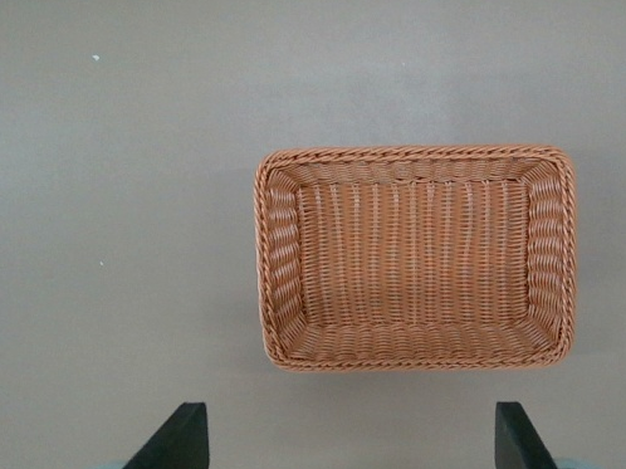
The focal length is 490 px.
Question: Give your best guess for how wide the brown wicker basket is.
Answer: about 24.0 centimetres

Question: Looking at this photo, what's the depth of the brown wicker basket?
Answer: about 58.5 centimetres

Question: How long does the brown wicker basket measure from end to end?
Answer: about 33.9 centimetres

